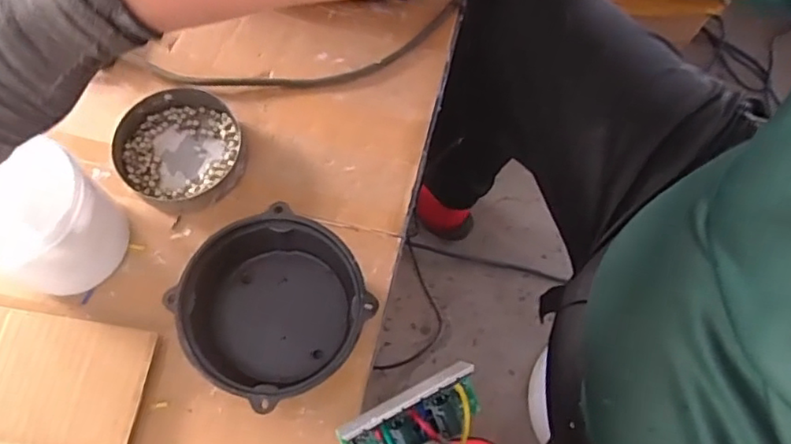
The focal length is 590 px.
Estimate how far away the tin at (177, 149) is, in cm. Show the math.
Edges: (111, 149), (243, 149)
Physical size ~ 11.5 cm
Apparent size = 243 - 111 = 132 px
Distance from the camera = focal length * physical size / apparent size = 590 * 11.5 / 132 = 51.4 cm
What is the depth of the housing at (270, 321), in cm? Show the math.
Edges: (340, 238), (203, 375)
Physical size ~ 14.3 cm
Apparent size = sqrt((340 - 203)**2 + (375 - 238)**2) = 194 px
Distance from the camera = focal length * physical size / apparent size = 590 * 14.3 / 194 = 43.5 cm
